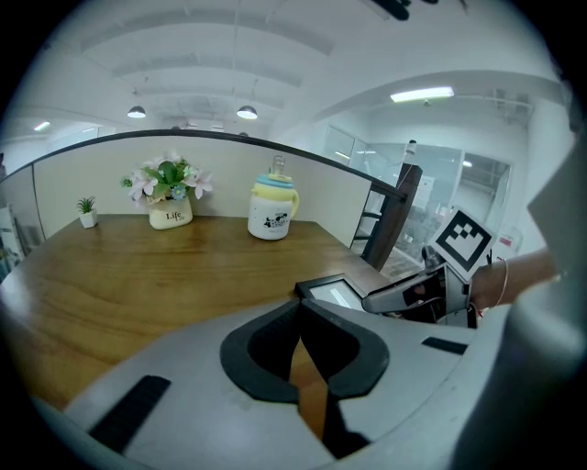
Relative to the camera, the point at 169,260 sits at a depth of 206 millimetres.
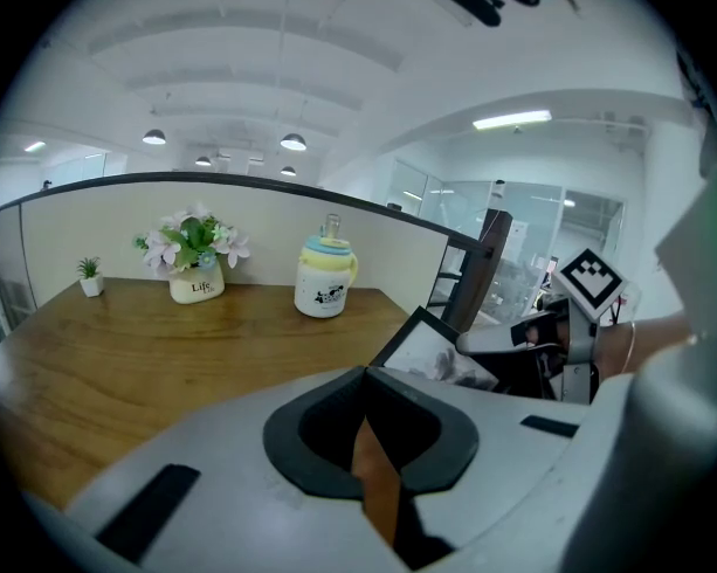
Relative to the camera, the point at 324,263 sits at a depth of 331 millimetres.
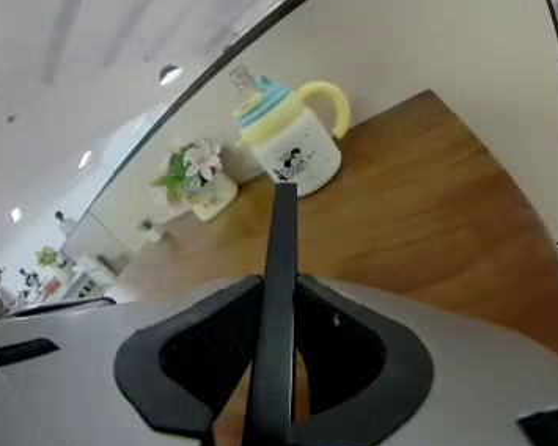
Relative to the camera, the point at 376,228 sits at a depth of 238 millimetres.
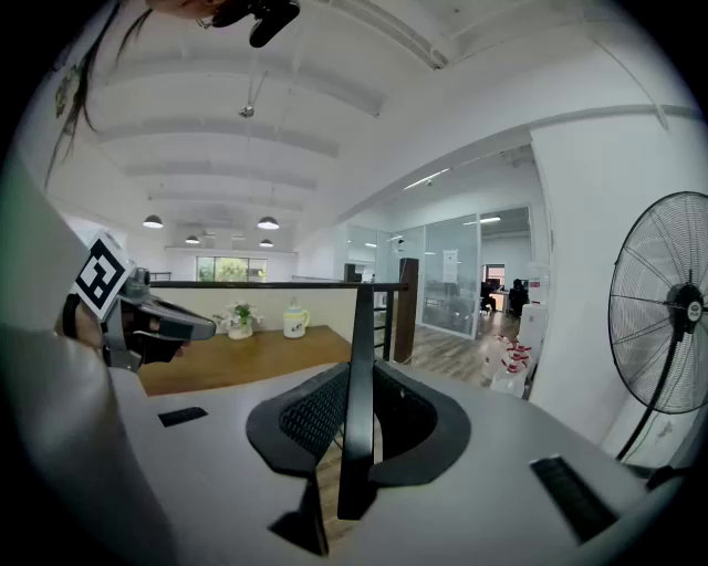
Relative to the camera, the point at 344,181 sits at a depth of 2893 millimetres.
